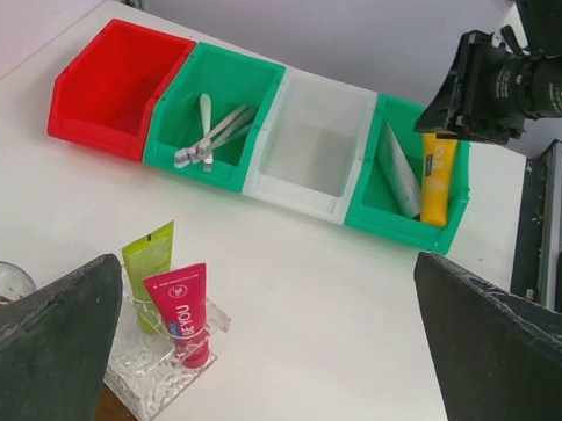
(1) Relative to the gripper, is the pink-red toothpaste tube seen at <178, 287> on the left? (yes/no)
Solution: Yes.
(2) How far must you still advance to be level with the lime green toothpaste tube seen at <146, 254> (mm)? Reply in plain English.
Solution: 133 millimetres or so.
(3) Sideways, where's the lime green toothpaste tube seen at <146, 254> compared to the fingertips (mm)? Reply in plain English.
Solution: Roughly 96 millimetres to the left.
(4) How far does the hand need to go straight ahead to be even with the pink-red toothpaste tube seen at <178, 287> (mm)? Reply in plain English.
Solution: Close to 105 millimetres.
